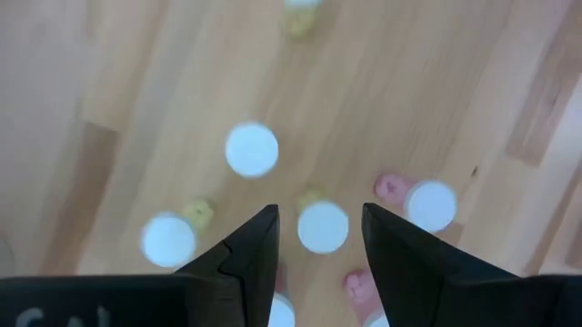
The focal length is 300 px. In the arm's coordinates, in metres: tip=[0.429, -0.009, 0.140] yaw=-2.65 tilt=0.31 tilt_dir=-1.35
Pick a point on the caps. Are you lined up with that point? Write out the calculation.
Caps: pixel (323, 227)
Where the gripper would land: (297, 185)
Offset right in the picture ≈ 0.009 m
Offset up in the picture ≈ -0.016 m
Picture right, in the arm's axes = (cos(yaw), sin(yaw)) = (cos(-2.65), sin(-2.65)) = (-0.882, -0.472)
Picture up, in the arm's axes = (-sin(yaw), cos(yaw)) = (0.472, -0.882)
Move = offset right · picture right + offset up · picture up = 0.009 · (-0.882, -0.472) + (-0.016) · (0.472, -0.882) = (-0.015, 0.010) m
Target = tip + move = (0.429, -0.009) + (-0.015, 0.010) = (0.414, 0.001) m
Distance to move = √((-0.015)² + 0.010²) = 0.018 m
Lined up (within 0.02 m)? 0.018 < 0.02, so yes
